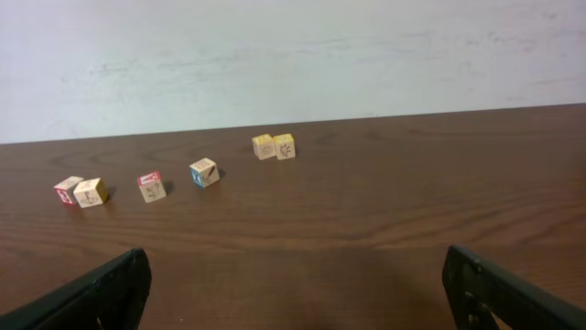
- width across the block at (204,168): 0.037 m
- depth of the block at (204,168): 0.431 m
